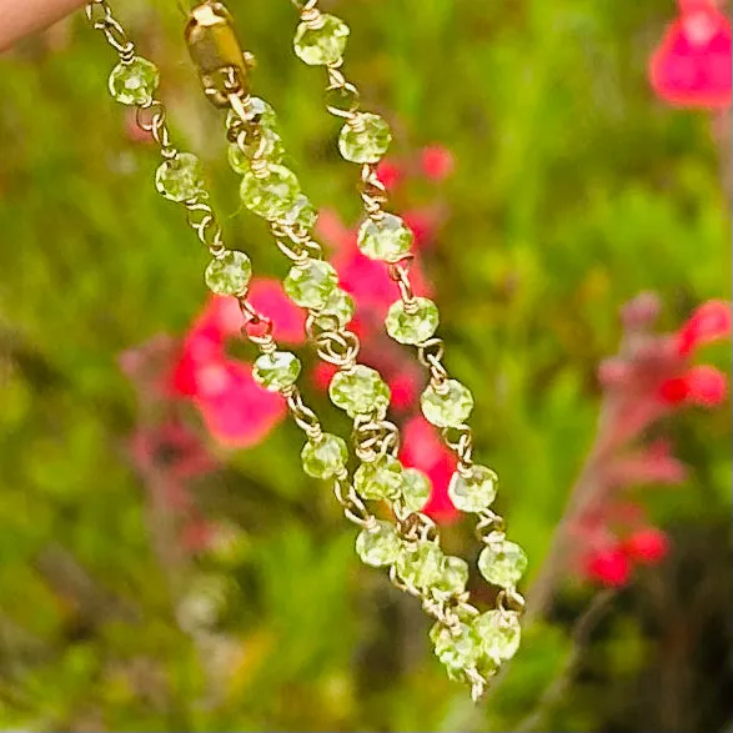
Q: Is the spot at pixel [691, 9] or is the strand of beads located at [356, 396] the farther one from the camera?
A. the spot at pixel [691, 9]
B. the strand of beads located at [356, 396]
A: A. the spot at pixel [691, 9]
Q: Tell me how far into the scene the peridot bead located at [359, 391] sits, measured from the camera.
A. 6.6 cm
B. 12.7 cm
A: B. 12.7 cm
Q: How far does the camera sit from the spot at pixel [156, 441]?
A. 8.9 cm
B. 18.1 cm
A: B. 18.1 cm
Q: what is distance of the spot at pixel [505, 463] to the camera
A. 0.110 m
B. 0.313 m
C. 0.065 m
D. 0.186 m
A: D. 0.186 m
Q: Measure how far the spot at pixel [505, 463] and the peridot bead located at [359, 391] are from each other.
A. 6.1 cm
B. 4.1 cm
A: A. 6.1 cm
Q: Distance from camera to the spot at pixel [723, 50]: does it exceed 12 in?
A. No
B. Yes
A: A. No
